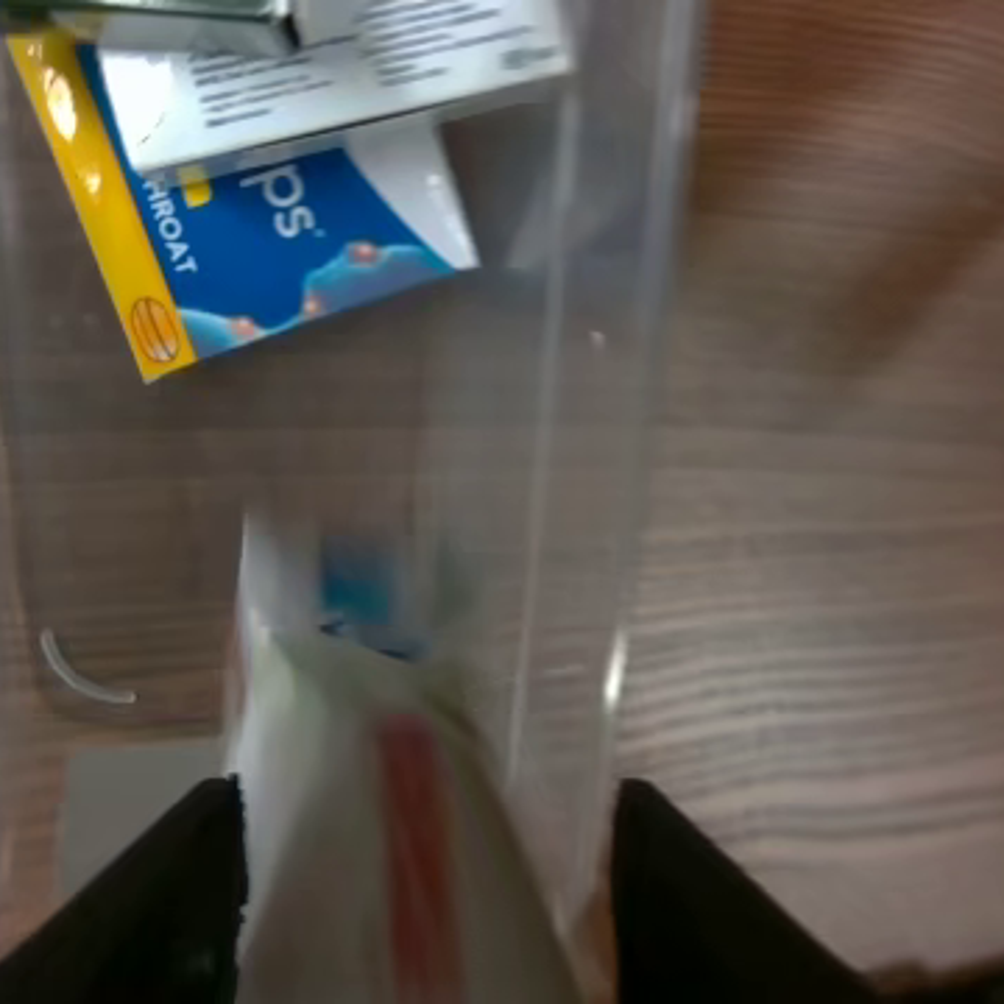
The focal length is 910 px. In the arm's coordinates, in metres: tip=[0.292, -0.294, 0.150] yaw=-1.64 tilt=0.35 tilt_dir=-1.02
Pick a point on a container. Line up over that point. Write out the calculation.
Container: pixel (32, 486)
Where the gripper would land: (259, 483)
Gap right in the image ≈ -0.057 m
Gap up in the image ≈ 0.002 m
Image right, in the arm's axes = (cos(yaw), sin(yaw)) = (cos(-1.64), sin(-1.64)) = (-0.069, -0.998)
Image up, in the arm's axes = (-sin(yaw), cos(yaw)) = (0.998, -0.069)
Move = gap right × image right + gap up × image up = -0.057 × (-0.069, -0.998) + 0.002 × (0.998, -0.069) = (0.006, 0.057) m
New position = tip + move = (0.292, -0.294) + (0.006, 0.057) = (0.298, -0.237) m
Distance to move = √(0.006² + 0.057²) = 0.057 m
Lined up already (within 0.02 m)? 0.057 ≥ 0.02, so no
